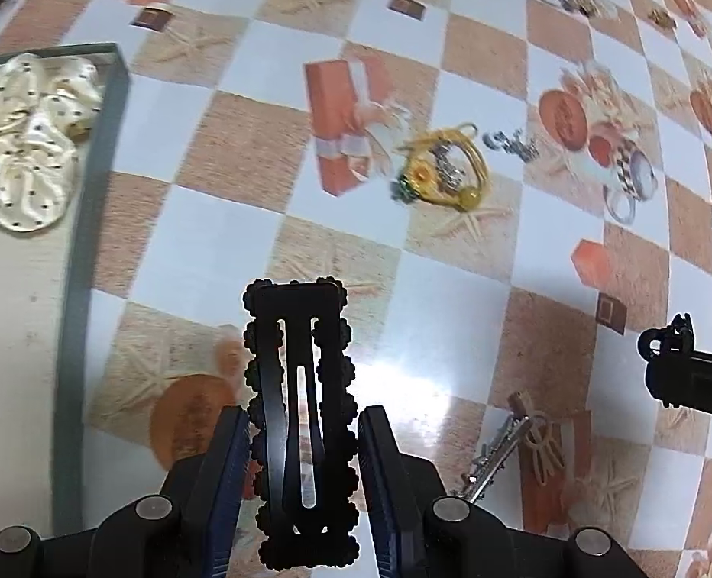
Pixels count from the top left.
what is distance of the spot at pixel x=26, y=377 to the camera 19.0 centimetres
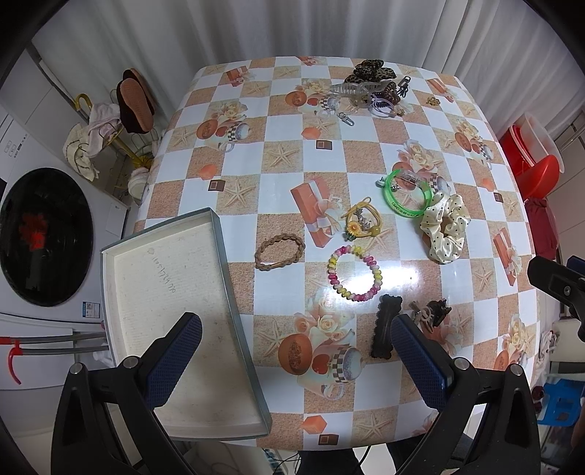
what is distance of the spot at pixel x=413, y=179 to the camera 29.9 centimetres
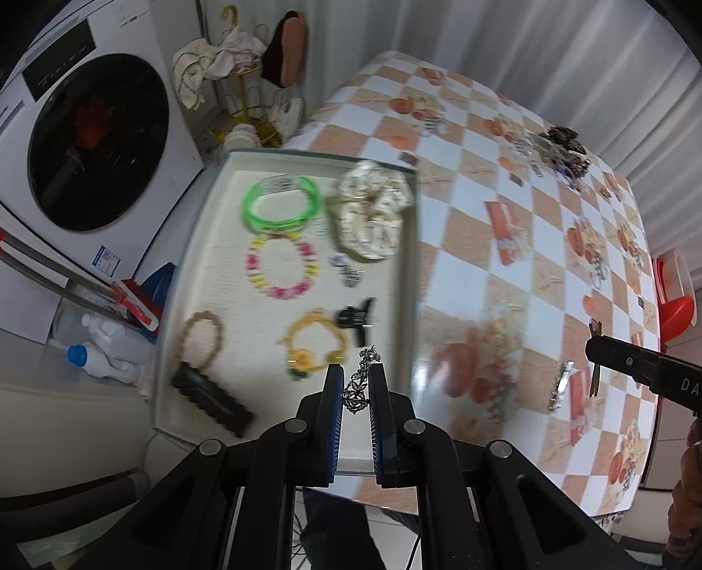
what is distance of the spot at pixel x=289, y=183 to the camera 28.0 centimetres
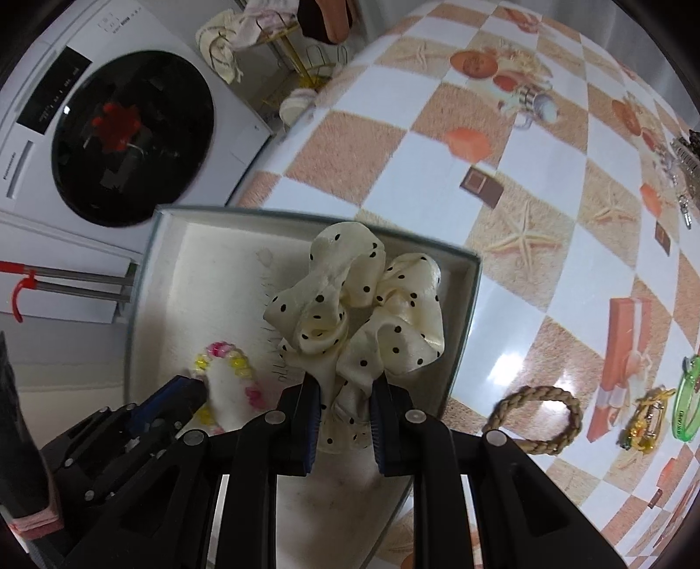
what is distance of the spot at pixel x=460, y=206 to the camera 13.9 centimetres
